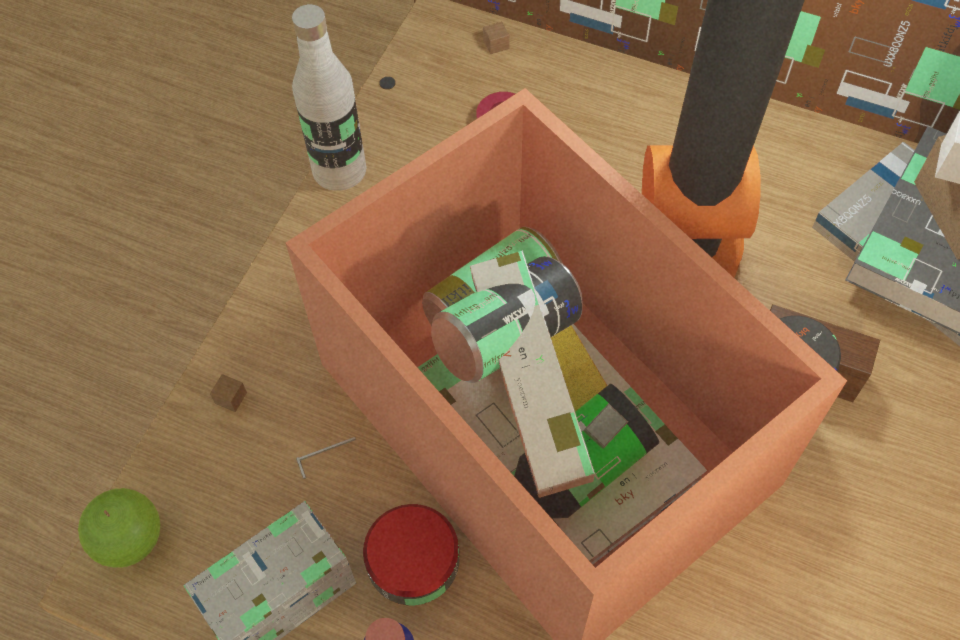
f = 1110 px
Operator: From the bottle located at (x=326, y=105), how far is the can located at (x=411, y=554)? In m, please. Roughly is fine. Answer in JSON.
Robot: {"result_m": 0.44}
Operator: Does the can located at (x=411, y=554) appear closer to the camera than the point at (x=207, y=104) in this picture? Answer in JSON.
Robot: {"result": true}
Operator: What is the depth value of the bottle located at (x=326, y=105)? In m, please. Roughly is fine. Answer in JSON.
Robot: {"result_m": 1.09}
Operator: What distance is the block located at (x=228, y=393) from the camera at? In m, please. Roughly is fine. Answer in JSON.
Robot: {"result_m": 1.07}
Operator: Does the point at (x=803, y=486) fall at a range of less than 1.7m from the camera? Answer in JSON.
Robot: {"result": true}
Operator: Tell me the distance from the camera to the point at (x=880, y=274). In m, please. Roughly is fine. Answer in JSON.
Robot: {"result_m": 1.08}
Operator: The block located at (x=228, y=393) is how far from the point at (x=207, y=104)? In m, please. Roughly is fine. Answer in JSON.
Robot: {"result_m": 1.51}
